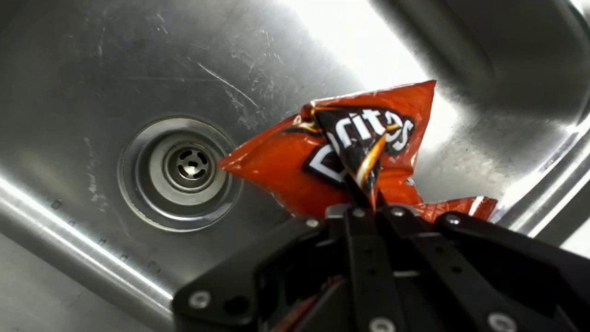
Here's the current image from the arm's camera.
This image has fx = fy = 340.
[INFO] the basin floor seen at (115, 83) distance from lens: 0.304 meters
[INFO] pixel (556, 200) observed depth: 0.234 meters
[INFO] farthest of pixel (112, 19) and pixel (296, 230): pixel (112, 19)
